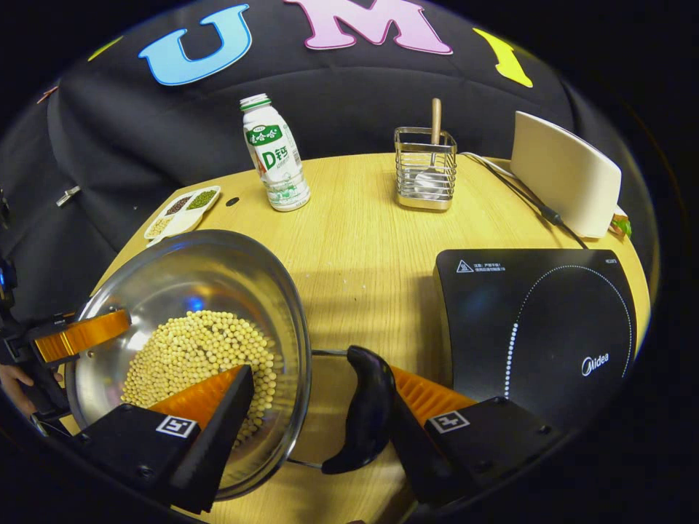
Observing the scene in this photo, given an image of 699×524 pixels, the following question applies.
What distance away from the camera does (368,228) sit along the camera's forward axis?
0.283m

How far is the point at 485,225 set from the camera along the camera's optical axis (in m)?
0.266

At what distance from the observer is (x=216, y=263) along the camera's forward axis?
18.8 cm

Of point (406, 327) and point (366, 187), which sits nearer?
point (406, 327)

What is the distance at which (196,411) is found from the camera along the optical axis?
0.067m

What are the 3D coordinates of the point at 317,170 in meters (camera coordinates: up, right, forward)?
(0.207, -0.057, 0.430)

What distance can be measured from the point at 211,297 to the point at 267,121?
0.246 m

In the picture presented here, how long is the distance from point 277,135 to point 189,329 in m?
0.278

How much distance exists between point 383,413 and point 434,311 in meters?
0.123

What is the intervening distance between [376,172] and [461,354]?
36.6cm

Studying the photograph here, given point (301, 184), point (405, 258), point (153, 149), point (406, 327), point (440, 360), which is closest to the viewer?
point (440, 360)

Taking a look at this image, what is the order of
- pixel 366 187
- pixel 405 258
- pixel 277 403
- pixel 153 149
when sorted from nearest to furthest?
1. pixel 277 403
2. pixel 405 258
3. pixel 366 187
4. pixel 153 149

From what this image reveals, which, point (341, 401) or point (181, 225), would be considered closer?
point (341, 401)

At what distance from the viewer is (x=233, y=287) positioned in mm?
192

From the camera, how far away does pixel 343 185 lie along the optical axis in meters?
0.368

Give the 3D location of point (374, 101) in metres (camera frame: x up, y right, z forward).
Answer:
(0.450, 0.087, 0.447)

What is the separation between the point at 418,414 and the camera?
8.0 centimetres

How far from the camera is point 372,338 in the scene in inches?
7.30

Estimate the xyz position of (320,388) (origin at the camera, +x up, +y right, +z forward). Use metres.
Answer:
(-0.116, -0.019, 0.161)

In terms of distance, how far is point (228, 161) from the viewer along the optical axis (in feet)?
1.837

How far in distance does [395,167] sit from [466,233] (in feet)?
0.739

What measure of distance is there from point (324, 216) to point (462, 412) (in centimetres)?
29.3

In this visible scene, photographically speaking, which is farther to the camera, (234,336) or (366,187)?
(366,187)
